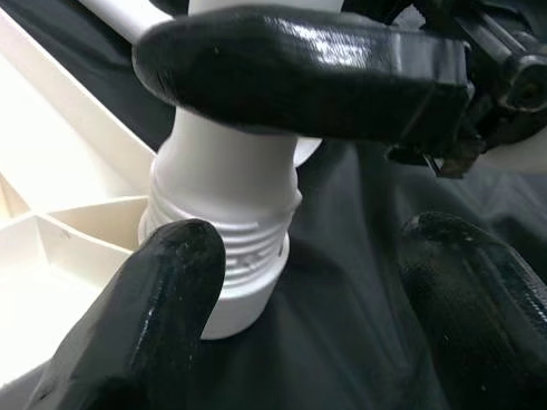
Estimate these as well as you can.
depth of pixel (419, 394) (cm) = 19.4
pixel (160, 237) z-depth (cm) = 8.3
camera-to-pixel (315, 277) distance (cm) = 22.7
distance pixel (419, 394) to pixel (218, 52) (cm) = 17.3
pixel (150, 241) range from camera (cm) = 8.4
